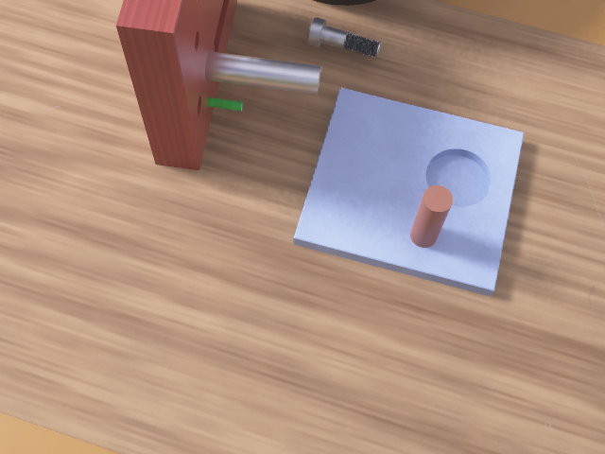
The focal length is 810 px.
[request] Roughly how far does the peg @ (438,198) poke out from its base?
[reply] About 40 millimetres
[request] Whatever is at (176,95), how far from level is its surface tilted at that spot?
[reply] About 90 deg
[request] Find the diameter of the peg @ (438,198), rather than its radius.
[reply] About 13 millimetres
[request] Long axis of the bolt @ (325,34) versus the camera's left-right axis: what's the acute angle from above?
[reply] About 18 deg
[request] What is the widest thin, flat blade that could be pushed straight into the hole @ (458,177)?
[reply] About 33 millimetres
